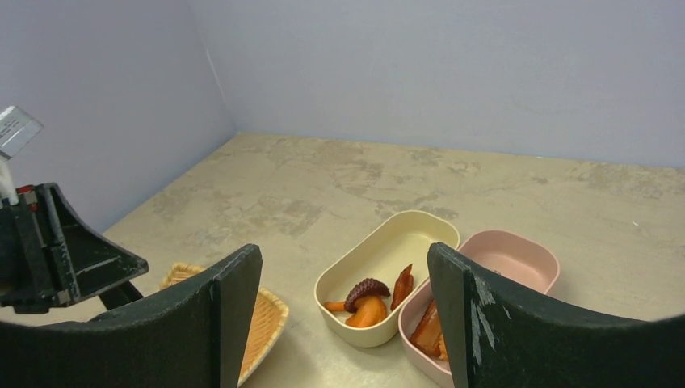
[request] quick q: the spot at pixel (75,158) under 120 centimetres from the cam?
[reply] Yes
[request] quick q: the spot at pixel (425,314) under 15 centimetres from the cam?
[reply] No
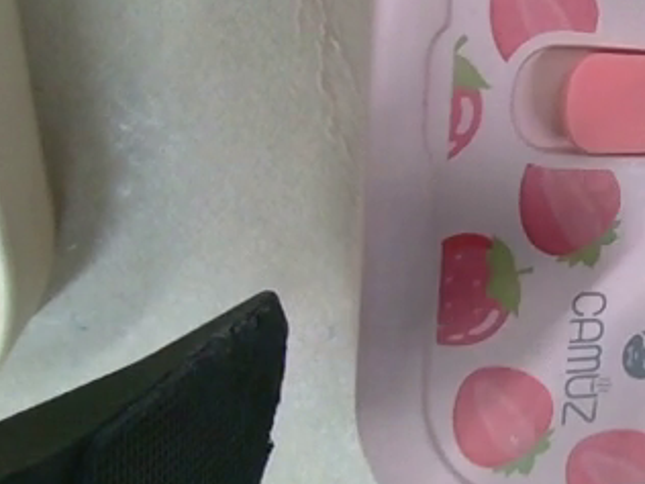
[request] quick q: the spot at pixel (597,319) under 30 centimetres from the cam?
[reply] Yes
[request] quick q: the spot at pixel (190,317) under 29 centimetres from the cam?
[reply] Yes
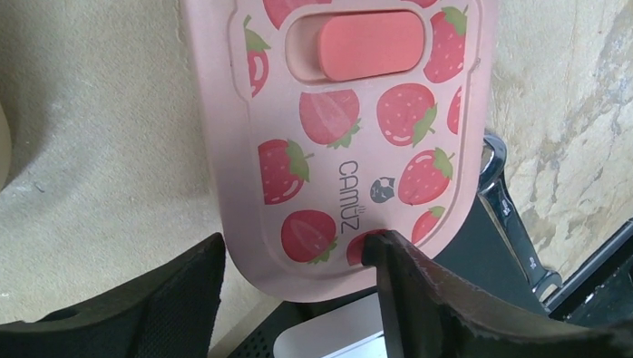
[request] quick q: the spot at pixel (335,242) under 8 centimetres from the cam?
[reply] No
[request] quick q: the spot at pixel (428,356) under 5.7 centimetres from the cam?
[reply] No
